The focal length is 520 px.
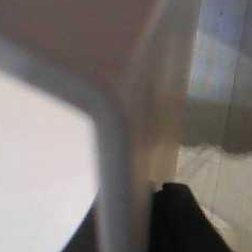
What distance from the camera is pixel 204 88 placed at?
685 mm

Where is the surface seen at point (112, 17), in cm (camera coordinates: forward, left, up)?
(9.4, 0.2, 2.0)

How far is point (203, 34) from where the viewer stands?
0.665m

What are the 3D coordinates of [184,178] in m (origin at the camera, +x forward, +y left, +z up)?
(0.743, -0.083, -0.073)

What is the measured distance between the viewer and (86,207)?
28.1 cm

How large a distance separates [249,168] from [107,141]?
664 mm

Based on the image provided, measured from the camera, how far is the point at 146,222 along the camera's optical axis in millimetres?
104

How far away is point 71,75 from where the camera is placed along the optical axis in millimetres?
67

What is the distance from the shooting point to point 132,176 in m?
0.087

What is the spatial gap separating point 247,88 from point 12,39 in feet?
2.028

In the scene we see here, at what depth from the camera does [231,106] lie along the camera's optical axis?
681mm

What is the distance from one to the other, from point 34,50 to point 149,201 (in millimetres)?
47

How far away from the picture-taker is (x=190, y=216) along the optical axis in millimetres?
98

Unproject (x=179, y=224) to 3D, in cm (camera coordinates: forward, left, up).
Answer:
(9.5, -1.0, -1.8)

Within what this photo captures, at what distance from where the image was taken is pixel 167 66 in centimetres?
13.6

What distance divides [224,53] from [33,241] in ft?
1.481

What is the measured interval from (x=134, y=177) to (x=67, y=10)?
0.033 meters
